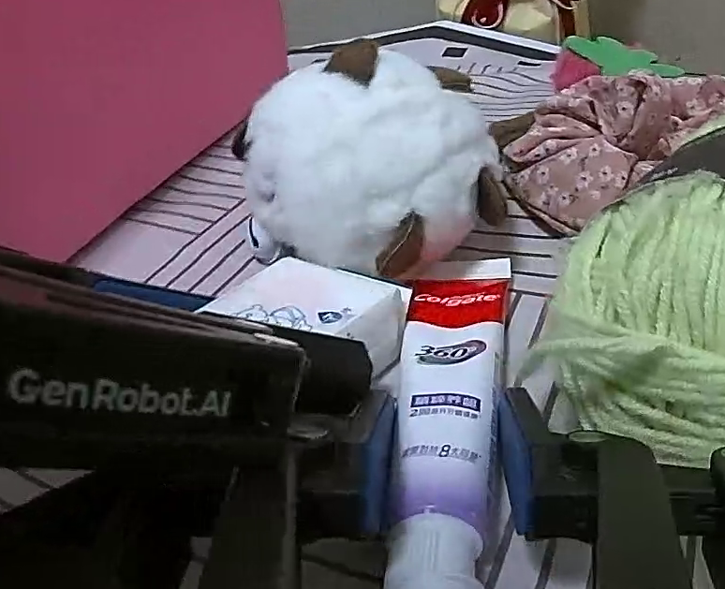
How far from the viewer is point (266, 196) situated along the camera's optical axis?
210 mm

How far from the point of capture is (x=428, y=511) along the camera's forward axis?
129mm

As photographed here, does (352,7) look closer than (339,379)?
No

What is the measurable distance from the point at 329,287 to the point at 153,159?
0.488 feet

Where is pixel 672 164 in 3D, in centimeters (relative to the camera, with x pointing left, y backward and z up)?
(-6.8, -14.1, 2.8)

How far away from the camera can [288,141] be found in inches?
7.90

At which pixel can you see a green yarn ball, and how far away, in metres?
(722,278), 0.115 metres

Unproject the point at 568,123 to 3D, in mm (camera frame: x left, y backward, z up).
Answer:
(-76, -245, 63)

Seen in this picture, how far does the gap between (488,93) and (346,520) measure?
0.325 metres

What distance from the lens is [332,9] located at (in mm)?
1042

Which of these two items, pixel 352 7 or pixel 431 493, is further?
pixel 352 7

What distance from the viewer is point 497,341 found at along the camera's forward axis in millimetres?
169

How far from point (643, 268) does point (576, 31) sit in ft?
2.390

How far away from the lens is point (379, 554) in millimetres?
136

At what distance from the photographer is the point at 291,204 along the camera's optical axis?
0.202 m

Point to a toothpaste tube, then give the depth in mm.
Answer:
(451,380), 155 mm

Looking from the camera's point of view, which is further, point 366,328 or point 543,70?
point 543,70

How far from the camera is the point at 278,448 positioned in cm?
10.1

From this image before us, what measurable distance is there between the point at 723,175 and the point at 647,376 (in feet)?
0.146
